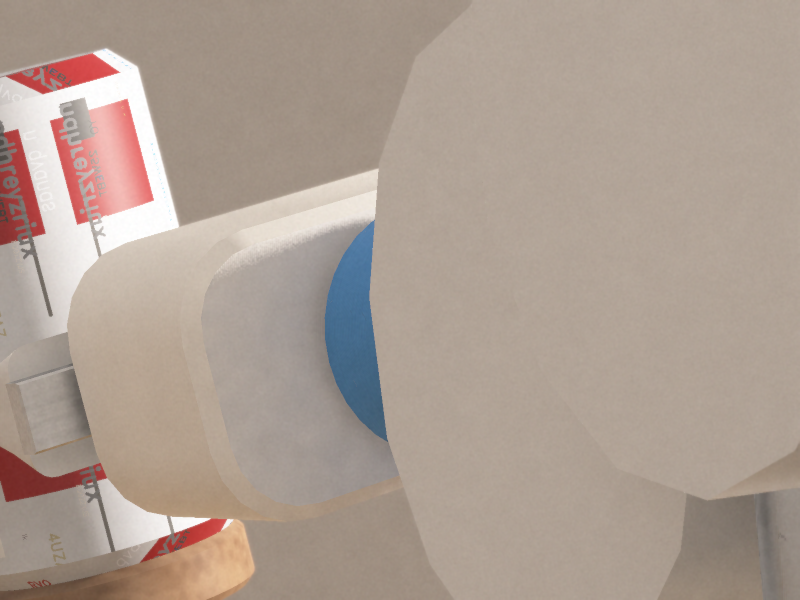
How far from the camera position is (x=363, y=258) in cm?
70.0

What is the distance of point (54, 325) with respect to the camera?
84.1cm

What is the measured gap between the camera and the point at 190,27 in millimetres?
3795

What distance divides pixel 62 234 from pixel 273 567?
9.985 ft

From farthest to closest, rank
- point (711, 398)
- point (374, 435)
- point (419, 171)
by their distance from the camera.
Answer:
point (374, 435) > point (419, 171) > point (711, 398)

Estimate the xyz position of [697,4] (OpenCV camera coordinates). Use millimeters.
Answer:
(39, -38, 477)

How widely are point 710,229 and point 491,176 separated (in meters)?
0.062

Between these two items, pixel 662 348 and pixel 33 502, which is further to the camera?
pixel 33 502

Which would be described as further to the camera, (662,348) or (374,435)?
(374,435)

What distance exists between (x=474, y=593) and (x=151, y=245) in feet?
0.508

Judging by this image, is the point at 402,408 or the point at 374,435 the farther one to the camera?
the point at 374,435

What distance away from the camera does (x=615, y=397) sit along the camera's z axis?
508 mm

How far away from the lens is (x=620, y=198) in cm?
50.1

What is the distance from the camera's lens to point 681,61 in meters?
0.483

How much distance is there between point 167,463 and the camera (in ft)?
2.354

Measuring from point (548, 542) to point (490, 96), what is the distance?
8.1 centimetres

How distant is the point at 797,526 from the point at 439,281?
0.383 ft

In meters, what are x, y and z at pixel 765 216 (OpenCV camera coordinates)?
(0.047, -0.011, 0.467)

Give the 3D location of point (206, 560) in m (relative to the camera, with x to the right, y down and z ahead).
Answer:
(-0.045, 0.061, 0.860)

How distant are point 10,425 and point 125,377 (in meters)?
0.042

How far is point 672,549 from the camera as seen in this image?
54.1cm

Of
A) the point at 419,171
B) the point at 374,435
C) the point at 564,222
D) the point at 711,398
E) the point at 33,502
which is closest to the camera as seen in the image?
the point at 711,398

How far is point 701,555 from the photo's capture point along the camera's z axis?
0.542 m
